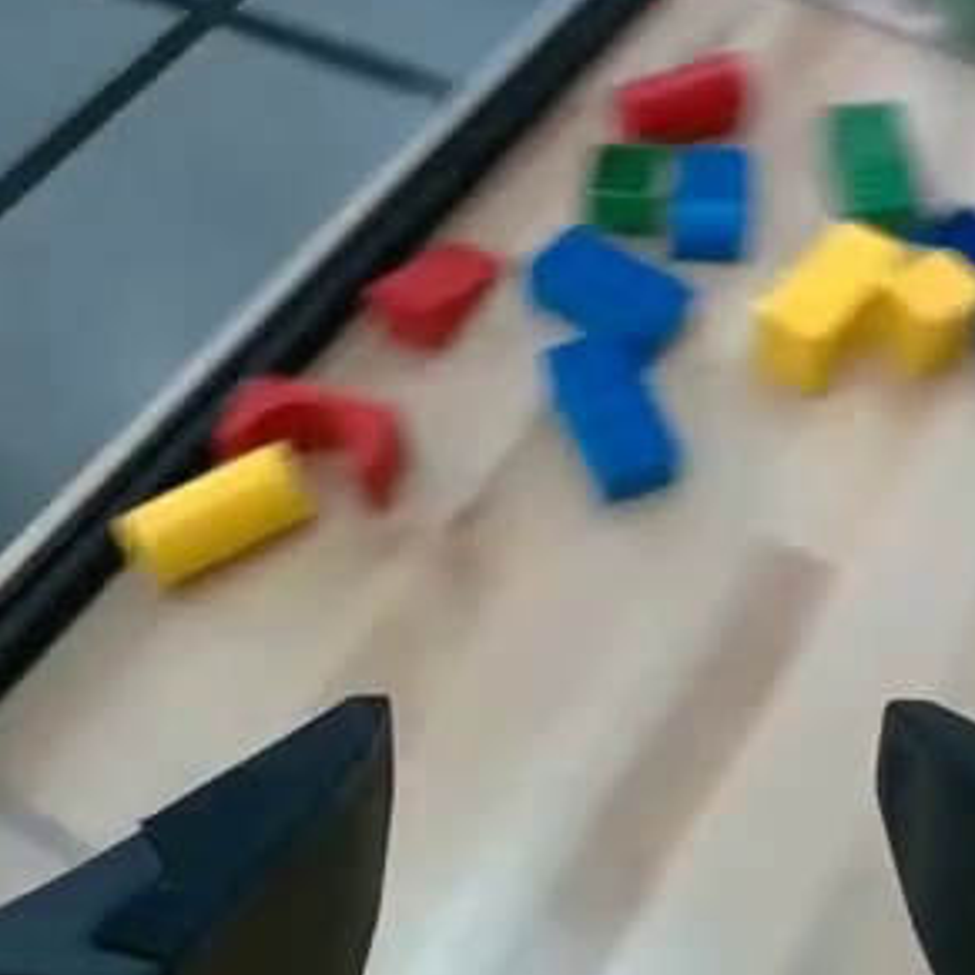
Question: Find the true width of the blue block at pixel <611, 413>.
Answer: 3.2 cm.

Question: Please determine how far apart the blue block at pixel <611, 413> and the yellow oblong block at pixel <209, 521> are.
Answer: 14.7 cm.

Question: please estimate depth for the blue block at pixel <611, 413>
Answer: 39.3 cm.

